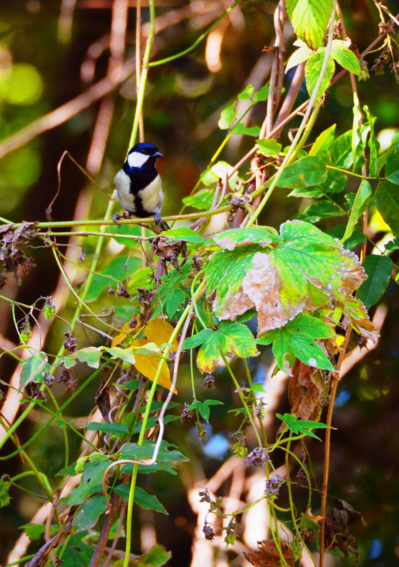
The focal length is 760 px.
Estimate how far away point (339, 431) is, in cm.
109.3
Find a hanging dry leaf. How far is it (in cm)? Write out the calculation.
Location: (151, 365)
Opposite edges: (133, 342), (174, 393)
Size in the image = √((174 - 133)² + (393 - 342)²) = 65 px
Actual size ≈ 6.5 cm
Depth = focal length · actual size / size in the image = 760 · 6.5 / 65 = 76.0 cm
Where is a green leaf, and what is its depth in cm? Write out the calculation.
Location: (280, 275)
Opposite edges: (207, 292), (356, 256)
Size in the image = √((356 - 207)² + (292 - 256)²) = 153 px
Actual size ≈ 13.6 cm
Depth = focal length · actual size / size in the image = 760 · 13.6 / 153 = 67.6 cm
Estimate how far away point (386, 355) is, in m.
1.071
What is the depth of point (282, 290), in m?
0.667
